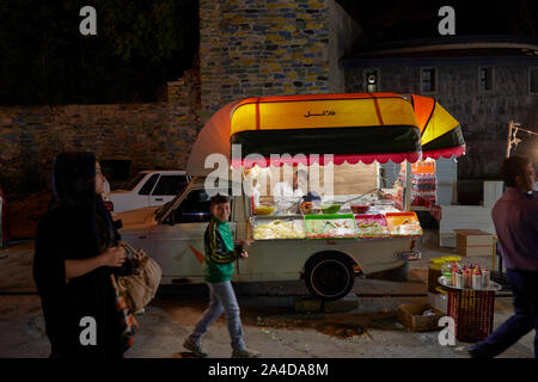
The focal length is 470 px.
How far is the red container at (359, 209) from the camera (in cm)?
795.3
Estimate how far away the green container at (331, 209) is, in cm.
782.4
